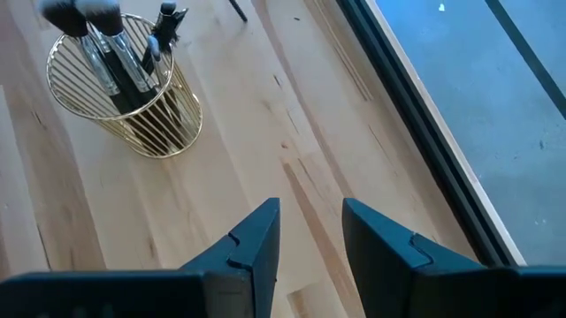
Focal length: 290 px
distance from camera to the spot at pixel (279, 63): 310 millimeters.
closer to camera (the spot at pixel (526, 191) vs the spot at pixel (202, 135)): The spot at pixel (202, 135).
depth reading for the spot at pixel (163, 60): 178 millimeters.
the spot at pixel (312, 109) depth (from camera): 300 millimeters.
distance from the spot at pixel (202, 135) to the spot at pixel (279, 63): 113 millimeters.
